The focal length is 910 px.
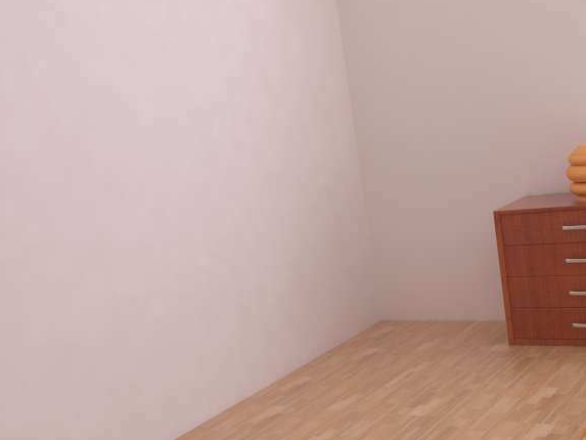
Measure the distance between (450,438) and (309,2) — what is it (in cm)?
236

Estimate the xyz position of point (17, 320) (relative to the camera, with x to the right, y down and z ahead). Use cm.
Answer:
(-90, 33, 297)

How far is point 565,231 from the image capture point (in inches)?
152

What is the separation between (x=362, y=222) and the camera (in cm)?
483

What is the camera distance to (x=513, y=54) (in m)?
4.26

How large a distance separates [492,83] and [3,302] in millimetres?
2529

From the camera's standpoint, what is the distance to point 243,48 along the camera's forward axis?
4.06 metres

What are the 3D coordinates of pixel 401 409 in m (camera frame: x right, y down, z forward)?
(0.42, 0.73, 3.46)

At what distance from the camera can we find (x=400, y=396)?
11.9 feet

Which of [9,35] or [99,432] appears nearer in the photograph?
[9,35]

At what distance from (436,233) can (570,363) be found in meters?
1.16

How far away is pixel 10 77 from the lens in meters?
3.01

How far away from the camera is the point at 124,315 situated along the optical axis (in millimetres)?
3358

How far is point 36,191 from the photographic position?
307 centimetres

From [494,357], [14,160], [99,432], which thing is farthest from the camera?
[494,357]

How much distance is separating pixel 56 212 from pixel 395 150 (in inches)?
82.2

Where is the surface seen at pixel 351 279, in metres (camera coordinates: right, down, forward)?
(0.30, 0.31, 4.69)

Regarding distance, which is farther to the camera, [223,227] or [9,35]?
[223,227]

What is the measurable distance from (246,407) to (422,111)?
1766 mm

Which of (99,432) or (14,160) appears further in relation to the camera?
(99,432)

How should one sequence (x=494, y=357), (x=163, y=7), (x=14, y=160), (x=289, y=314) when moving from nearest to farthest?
(x=14, y=160)
(x=163, y=7)
(x=494, y=357)
(x=289, y=314)

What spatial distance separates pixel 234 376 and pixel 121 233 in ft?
2.88

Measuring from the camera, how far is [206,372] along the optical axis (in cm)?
371
